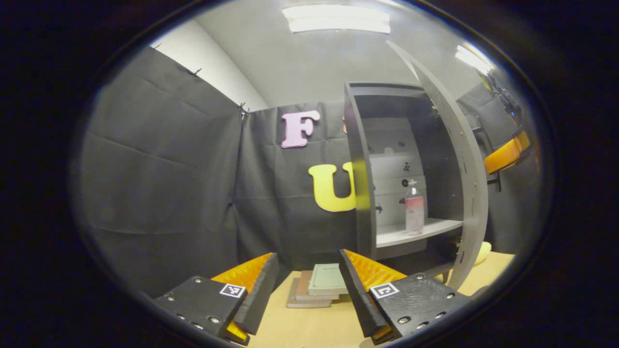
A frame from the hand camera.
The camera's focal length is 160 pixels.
greater camera distance (the point at (270,91), the point at (335,210)) - The point at (270,91).
the point at (326,222) range from camera - 86.6 cm.
the point at (319,61) to the point at (191,224) straight line - 240.3 cm.
the point at (191,224) z-depth - 57.3 cm.
the point at (326,132) distance to camera - 103.1 cm.
dist the point at (392,123) to the point at (326,132) - 45.9 cm.
the point at (392,123)/the point at (319,61) farther from lens - The point at (319,61).
distance from the point at (326,222) to the point at (335,210) - 9.3 cm.
